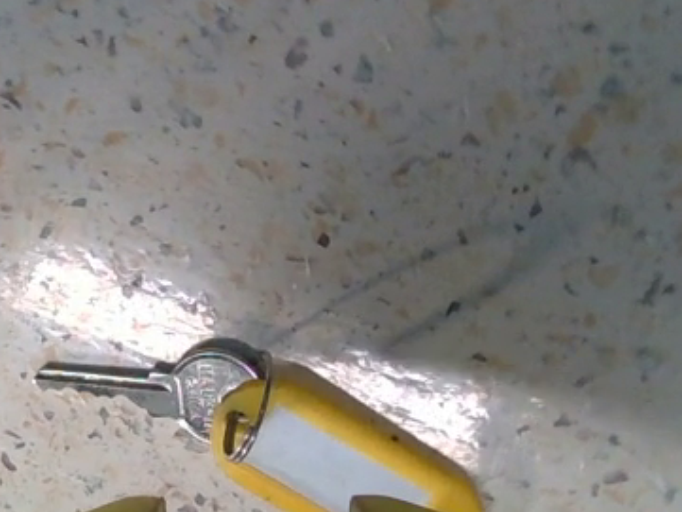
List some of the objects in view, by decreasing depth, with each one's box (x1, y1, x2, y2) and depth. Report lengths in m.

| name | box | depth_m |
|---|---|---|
| silver key | [34, 338, 268, 442] | 0.125 |
| metal key ring | [223, 353, 274, 463] | 0.121 |

